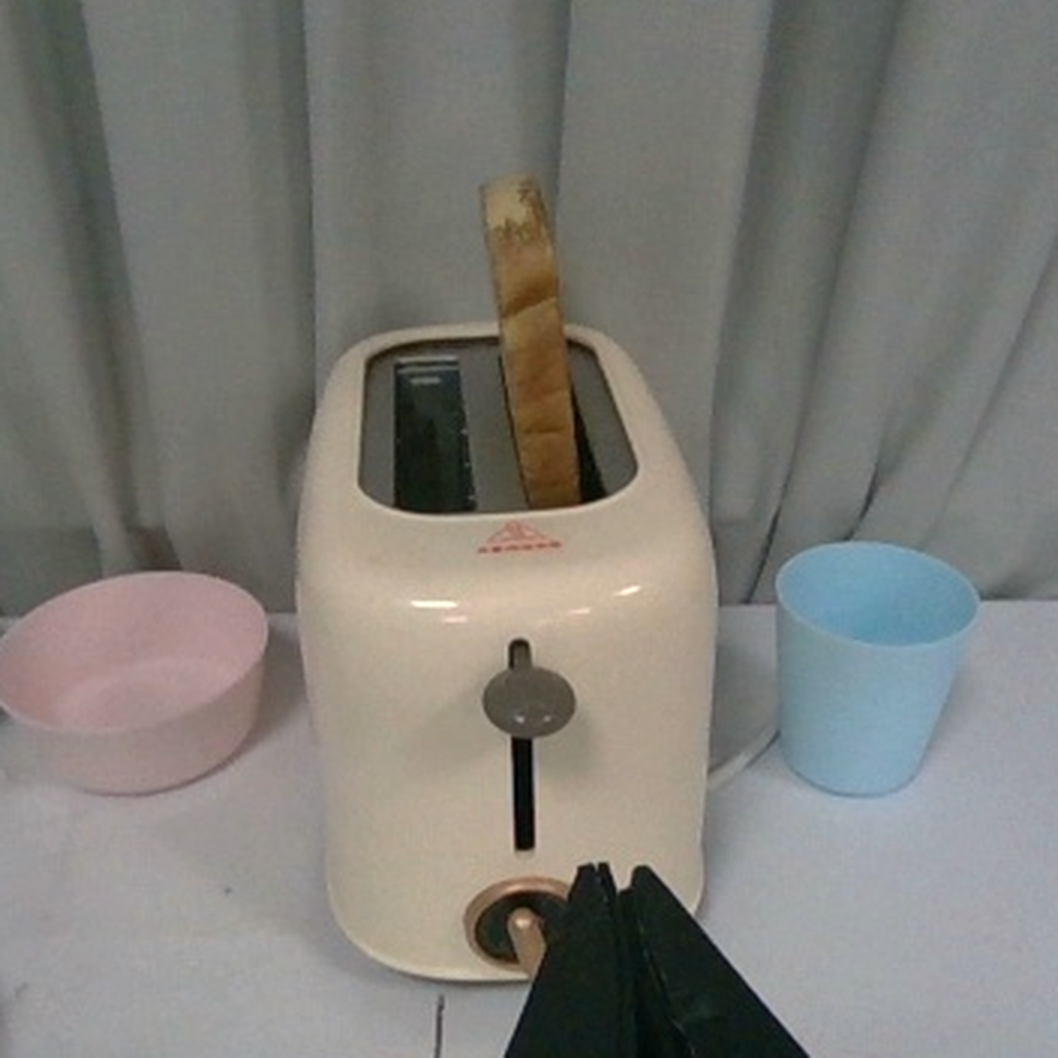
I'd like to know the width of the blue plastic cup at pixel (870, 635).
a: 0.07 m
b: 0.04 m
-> a
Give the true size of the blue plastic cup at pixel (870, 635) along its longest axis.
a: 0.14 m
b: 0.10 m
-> b
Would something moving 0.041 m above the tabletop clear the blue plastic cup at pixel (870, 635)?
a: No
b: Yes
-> a
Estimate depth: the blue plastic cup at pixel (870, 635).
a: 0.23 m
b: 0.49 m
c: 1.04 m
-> b
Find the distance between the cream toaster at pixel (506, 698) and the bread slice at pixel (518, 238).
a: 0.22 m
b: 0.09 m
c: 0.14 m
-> c
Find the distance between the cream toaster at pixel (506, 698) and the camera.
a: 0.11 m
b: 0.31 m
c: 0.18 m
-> b
